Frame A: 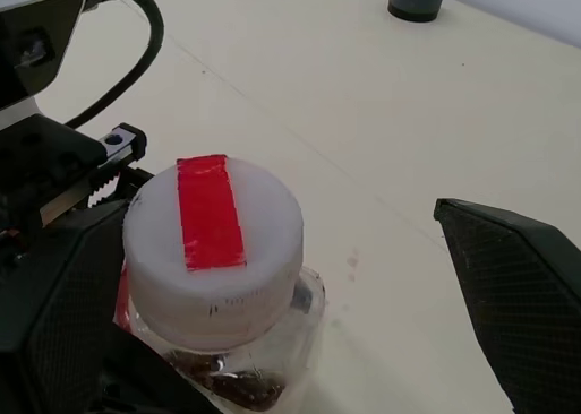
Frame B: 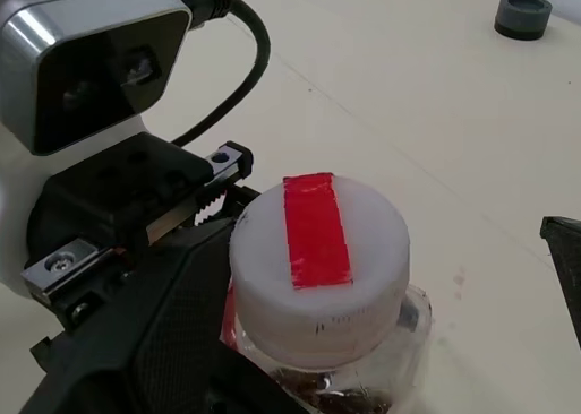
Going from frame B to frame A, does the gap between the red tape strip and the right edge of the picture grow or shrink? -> Grow.
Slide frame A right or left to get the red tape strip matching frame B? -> Right.
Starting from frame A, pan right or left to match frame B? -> Left.
